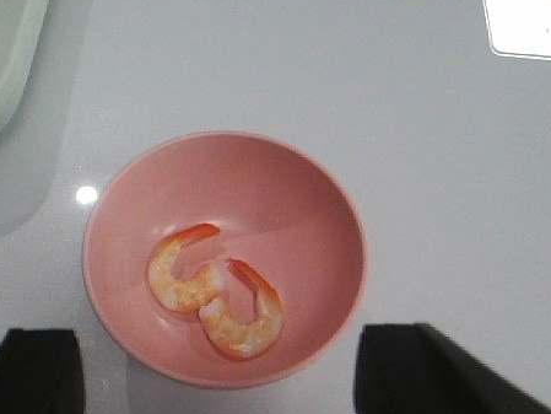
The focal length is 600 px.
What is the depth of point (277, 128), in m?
0.398
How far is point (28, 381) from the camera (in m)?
0.091
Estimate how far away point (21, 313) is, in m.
0.333
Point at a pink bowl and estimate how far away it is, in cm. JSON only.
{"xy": [287, 219], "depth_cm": 33.4}
